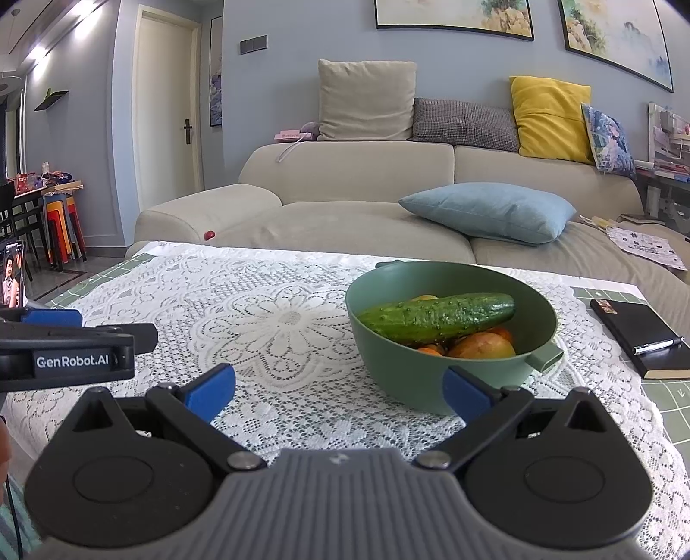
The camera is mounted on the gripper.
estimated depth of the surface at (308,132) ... 1.42 m.
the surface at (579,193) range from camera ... 1.06 m.
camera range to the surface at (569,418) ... 0.06 m.
